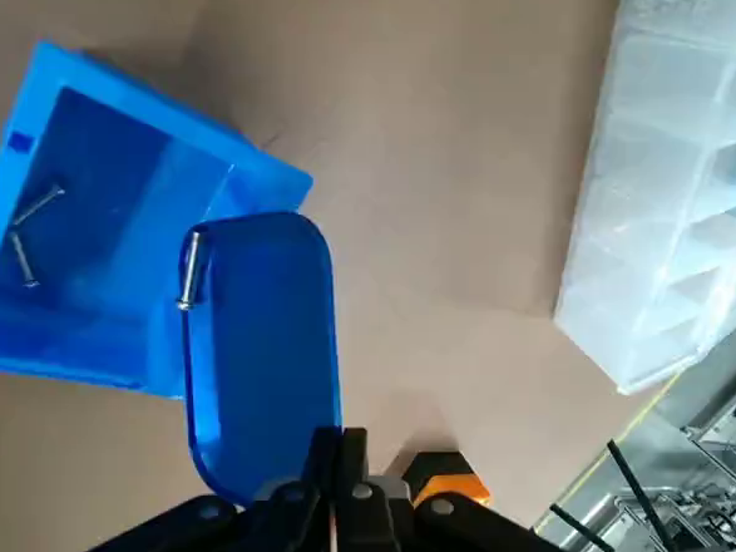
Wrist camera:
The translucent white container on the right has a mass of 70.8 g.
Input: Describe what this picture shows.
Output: A black gripper holds a blue tray with a screw at its edge, next to a blue bin containing two more screws, with a translucent white compartmented container off to the right.
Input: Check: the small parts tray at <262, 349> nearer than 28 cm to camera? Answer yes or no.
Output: Yes
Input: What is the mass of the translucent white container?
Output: The translucent white container has a mass of 70.8 g.
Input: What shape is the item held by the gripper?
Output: Rectangular with rounded corners
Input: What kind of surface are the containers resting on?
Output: A plain tan-brown surface
